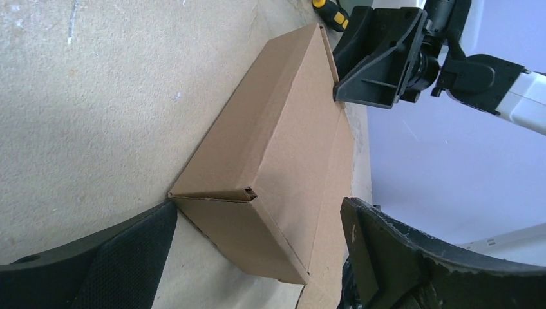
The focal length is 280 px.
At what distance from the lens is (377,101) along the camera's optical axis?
0.297 meters

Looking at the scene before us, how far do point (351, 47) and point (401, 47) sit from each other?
0.053 m

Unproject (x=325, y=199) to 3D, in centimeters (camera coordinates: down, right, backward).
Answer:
(3.2, 3.6, -20.9)

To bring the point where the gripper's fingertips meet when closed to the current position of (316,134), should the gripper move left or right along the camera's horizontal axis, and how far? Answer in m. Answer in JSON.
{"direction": "right", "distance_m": 0.037}

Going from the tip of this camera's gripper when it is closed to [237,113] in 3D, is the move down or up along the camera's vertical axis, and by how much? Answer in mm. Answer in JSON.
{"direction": "up", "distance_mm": 52}

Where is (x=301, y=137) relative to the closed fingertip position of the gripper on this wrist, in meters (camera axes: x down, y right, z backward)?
(-0.037, 0.023, -0.031)

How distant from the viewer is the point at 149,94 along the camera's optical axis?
14.2cm

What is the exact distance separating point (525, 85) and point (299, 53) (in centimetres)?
28.2

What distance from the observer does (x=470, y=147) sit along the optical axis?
615 millimetres

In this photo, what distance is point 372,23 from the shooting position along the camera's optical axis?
0.298 meters

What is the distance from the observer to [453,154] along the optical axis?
0.633m

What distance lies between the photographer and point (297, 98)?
17.7 centimetres

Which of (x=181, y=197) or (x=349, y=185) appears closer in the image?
(x=181, y=197)

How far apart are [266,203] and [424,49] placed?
1.082 ft

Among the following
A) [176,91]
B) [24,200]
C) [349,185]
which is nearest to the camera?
[24,200]

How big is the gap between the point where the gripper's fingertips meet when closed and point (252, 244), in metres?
0.026

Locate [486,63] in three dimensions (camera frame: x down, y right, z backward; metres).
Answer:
(-0.108, 0.242, -0.316)

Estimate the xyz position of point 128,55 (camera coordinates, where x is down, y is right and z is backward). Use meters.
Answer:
(-0.049, -0.072, -0.132)

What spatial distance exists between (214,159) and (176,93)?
46 mm

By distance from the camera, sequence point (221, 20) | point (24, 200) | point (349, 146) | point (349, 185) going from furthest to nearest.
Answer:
1. point (349, 146)
2. point (349, 185)
3. point (221, 20)
4. point (24, 200)

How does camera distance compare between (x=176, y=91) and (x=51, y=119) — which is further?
(x=176, y=91)

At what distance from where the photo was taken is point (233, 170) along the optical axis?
134mm

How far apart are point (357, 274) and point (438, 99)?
0.631m

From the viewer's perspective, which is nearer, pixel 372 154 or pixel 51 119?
pixel 51 119

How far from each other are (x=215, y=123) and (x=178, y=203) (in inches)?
2.33

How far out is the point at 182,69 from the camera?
16.2 centimetres

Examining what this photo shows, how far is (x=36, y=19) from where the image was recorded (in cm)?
10.1
